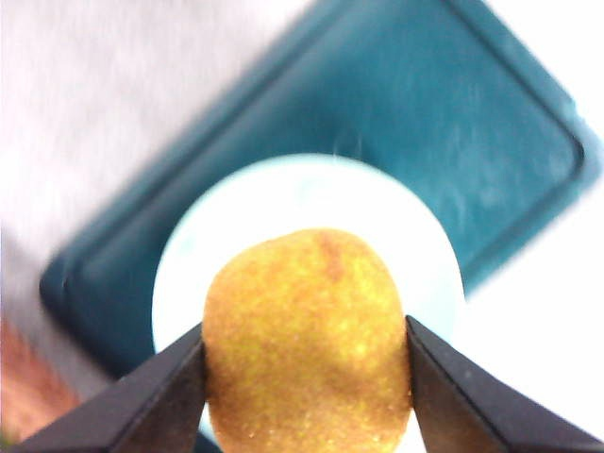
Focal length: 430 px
### hey which is further back, the yellow-brown fruit at pixel column 307, row 344 or the point at column 578, row 189
point at column 578, row 189

### Say the depth of the point at column 257, row 408. I need it in millimetres. Roughly is fine. Digits only.
101

### How far does the point at column 578, row 36 lie from the point of view of this shot? I need it in millimetres. Roughly is fine. Digits only.
218

### Depth of the point at column 439, row 243 from the viewer? I need it in millimetres. Roughly is fine. Digits only.
176

### How far is the point at column 360, row 181 from where the picture was taken? I need it in millimetres. Roughly is fine. Digits only.
175

### distance camera the point at column 278, row 84
I need it in millimetres. Roughly is fine. Digits only.
221

### Let me check the distance from the yellow-brown fruit at pixel column 307, row 344 to the point at column 360, row 181. I need it in millimetres. Roughly is fine. Digits only.
90

